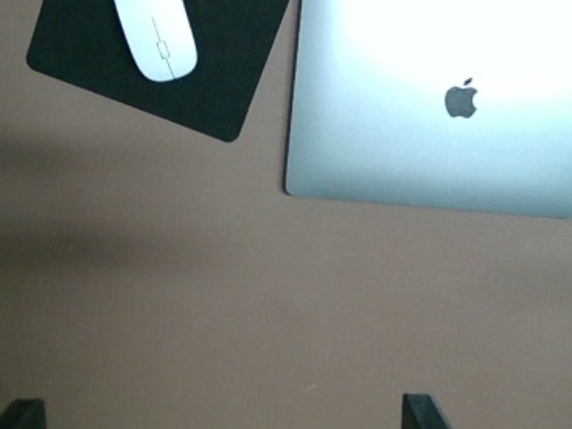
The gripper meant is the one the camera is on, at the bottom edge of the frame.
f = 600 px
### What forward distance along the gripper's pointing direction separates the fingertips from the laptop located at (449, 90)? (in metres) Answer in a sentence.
The forward distance from the fingertips along the approach axis to the laptop located at (449, 90) is 0.393 metres.

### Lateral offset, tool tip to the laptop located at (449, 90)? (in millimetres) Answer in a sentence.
The lateral move that lines the hand up with the laptop located at (449, 90) is 176 millimetres to the right.

